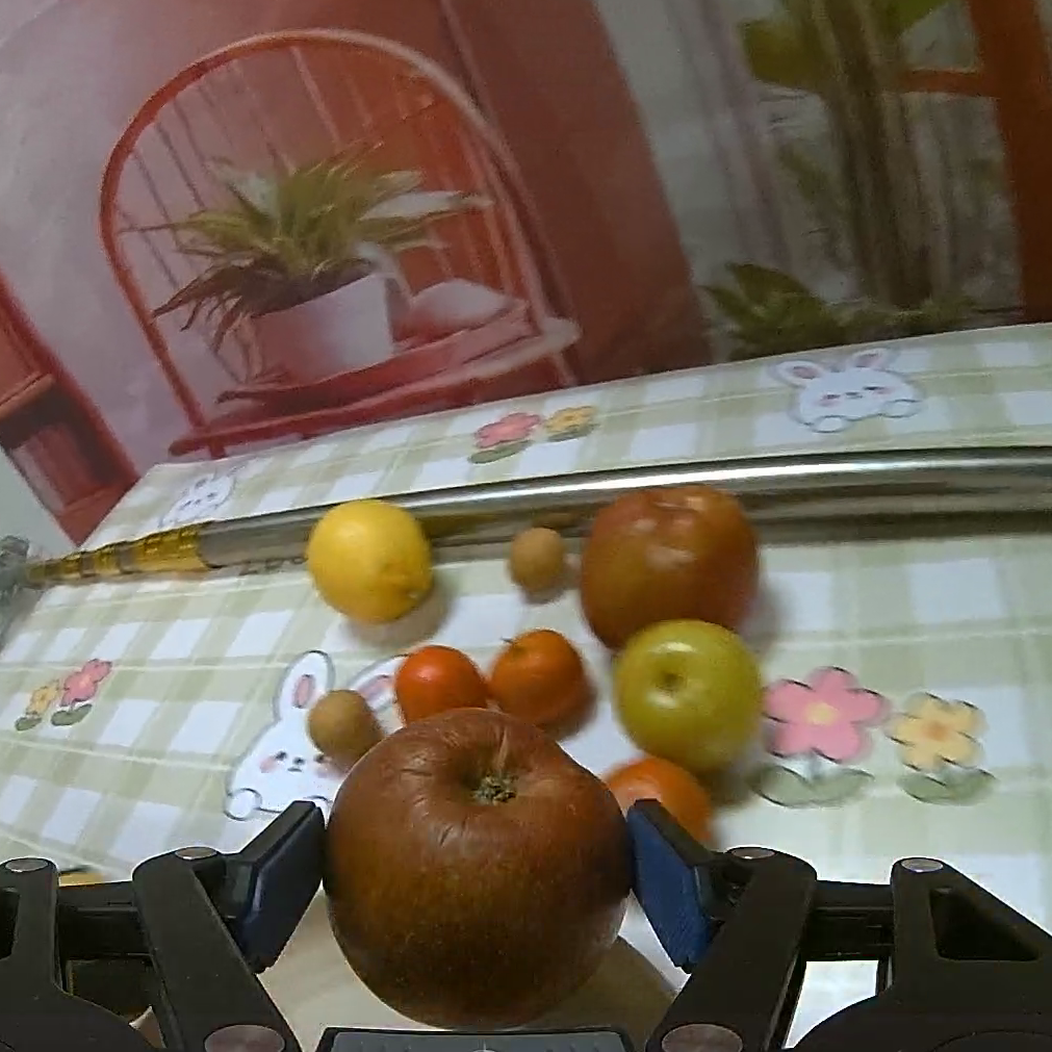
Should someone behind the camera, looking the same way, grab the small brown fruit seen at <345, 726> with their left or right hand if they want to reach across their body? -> right
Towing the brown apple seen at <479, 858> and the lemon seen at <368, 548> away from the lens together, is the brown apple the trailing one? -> yes
